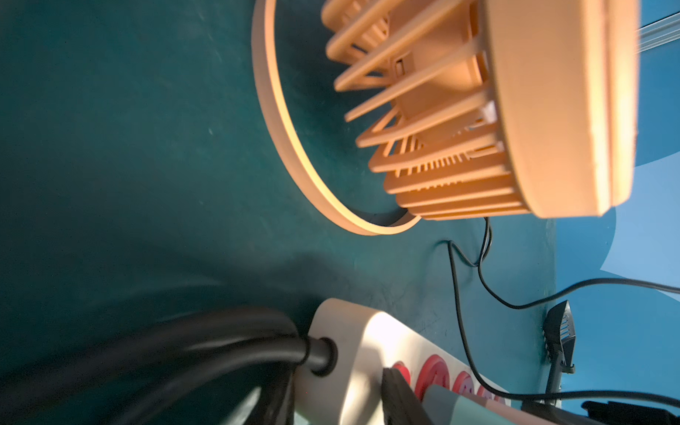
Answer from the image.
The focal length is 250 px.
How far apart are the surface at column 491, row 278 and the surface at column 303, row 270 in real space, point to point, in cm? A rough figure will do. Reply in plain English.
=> Between the surface at column 491, row 278 and the surface at column 303, row 270, the distance is 25 cm.
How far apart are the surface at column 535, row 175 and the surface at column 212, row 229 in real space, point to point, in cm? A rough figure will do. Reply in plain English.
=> Between the surface at column 535, row 175 and the surface at column 212, row 229, the distance is 10 cm.
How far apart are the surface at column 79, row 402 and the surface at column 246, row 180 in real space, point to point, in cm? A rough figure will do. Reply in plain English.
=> Between the surface at column 79, row 402 and the surface at column 246, row 180, the distance is 8 cm.
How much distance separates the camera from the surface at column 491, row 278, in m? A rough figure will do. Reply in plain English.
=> Along the camera's viewing axis, the surface at column 491, row 278 is 0.28 m out.
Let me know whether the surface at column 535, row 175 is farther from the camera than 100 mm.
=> No
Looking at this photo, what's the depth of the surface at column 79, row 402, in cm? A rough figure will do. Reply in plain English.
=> Looking through the camera, the surface at column 79, row 402 is about 6 cm away.
